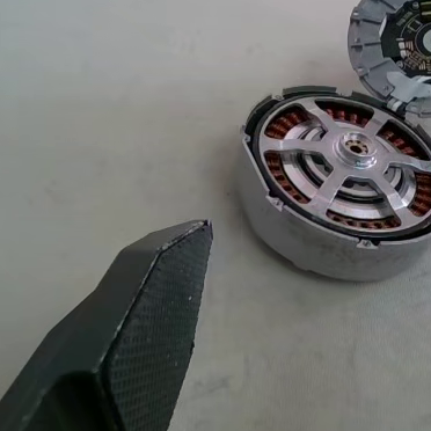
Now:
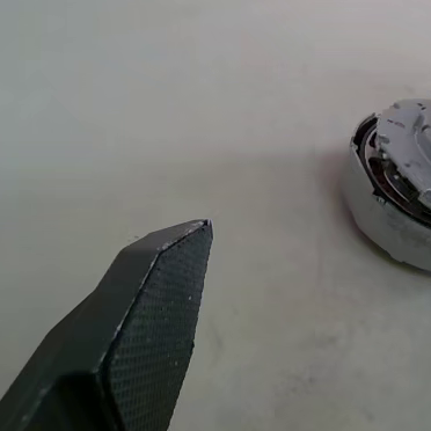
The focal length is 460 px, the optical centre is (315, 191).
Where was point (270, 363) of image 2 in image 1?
hidden
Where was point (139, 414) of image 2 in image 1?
on the gripper
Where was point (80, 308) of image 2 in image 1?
on the gripper
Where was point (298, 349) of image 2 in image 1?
[199, 378]
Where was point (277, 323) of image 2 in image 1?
hidden
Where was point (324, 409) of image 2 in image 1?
out of view
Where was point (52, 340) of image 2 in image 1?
on the gripper
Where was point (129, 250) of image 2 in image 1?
on the gripper
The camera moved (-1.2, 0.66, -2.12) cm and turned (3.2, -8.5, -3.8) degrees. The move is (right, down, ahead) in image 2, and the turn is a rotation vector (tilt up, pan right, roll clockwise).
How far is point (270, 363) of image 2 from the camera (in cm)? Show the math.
Match in image 1: hidden, so can't triangulate
Depth ≈ 14.8 cm
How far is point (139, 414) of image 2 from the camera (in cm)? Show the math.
Match in image 1: it moves with the camera, so can't triangulate
Depth ≈ 6.4 cm
